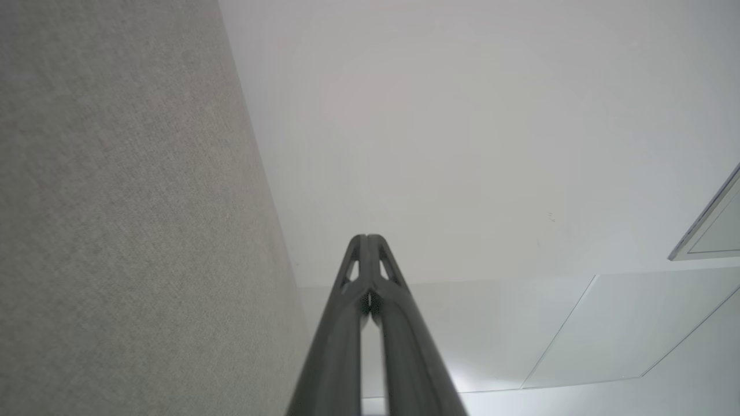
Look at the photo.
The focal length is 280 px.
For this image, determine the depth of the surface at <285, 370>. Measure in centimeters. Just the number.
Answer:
48.9
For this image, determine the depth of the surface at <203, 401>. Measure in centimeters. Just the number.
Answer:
24.4
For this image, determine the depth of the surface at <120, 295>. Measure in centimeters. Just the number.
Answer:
16.7
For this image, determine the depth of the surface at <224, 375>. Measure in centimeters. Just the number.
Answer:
27.7
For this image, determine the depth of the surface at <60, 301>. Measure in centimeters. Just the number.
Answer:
13.3
